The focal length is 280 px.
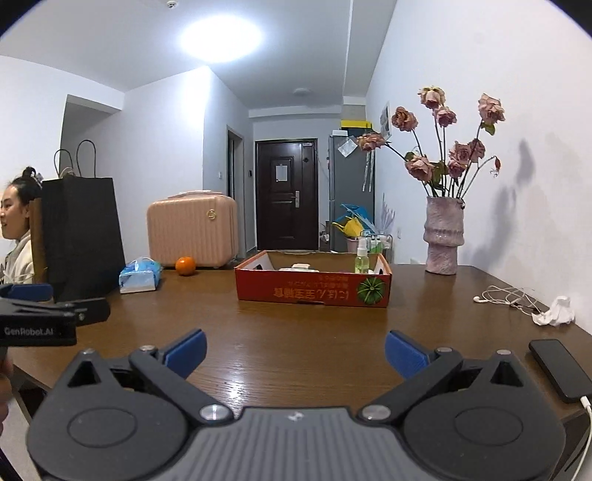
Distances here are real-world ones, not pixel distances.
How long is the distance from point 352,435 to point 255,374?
0.985 ft

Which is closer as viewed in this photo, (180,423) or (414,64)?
(180,423)

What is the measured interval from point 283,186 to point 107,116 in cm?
330.3

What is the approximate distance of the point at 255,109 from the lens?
14.204ft

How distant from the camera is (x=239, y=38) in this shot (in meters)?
2.033

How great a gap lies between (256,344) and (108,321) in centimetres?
31.9

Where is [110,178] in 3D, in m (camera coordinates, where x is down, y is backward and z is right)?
(-0.266, -0.653, -0.556)

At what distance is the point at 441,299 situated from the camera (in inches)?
21.95

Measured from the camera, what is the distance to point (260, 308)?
0.540 metres

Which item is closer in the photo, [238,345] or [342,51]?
[238,345]

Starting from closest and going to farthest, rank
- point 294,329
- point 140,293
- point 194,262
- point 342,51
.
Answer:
point 294,329
point 140,293
point 194,262
point 342,51

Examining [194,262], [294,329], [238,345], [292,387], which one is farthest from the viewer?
[194,262]

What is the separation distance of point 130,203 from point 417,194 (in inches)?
125.94

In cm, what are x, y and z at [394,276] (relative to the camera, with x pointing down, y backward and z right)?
(2.5, -74.3, 27.6)

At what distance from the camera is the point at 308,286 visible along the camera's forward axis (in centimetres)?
54.6

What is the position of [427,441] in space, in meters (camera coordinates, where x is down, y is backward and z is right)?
(0.036, -0.043, 0.027)

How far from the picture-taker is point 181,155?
109.91 inches

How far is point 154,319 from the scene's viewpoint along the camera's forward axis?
1.562 feet

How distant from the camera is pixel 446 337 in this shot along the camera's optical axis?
39.2 cm

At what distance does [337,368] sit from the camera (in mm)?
337

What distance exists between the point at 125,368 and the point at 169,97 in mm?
3661

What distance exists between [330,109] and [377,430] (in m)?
5.103

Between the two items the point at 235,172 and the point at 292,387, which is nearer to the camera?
the point at 292,387
